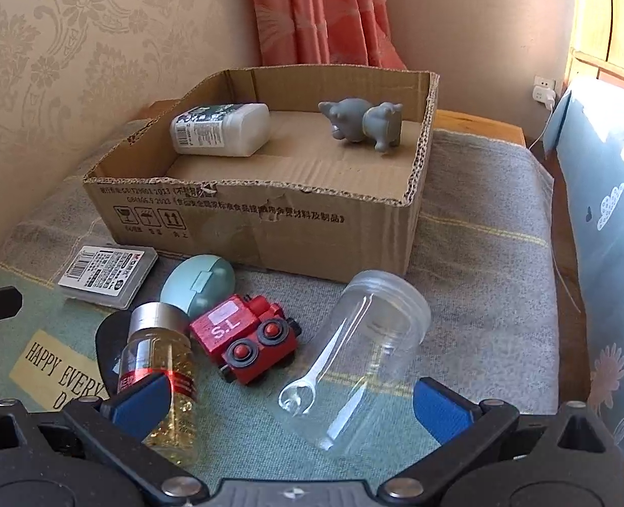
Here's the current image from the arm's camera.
Operator: Give me the range from the camera to the point at (x=392, y=54). Use centimeters.
Robot: 114.2 cm.
Operator: If I'm looking through this camera, how far away is the point at (x=425, y=14) in centimeters?
Robot: 111.7 cm.
Operator: How far is the point at (x=154, y=64) from me, looking through this camera in centimeters?
Robot: 56.3 cm.
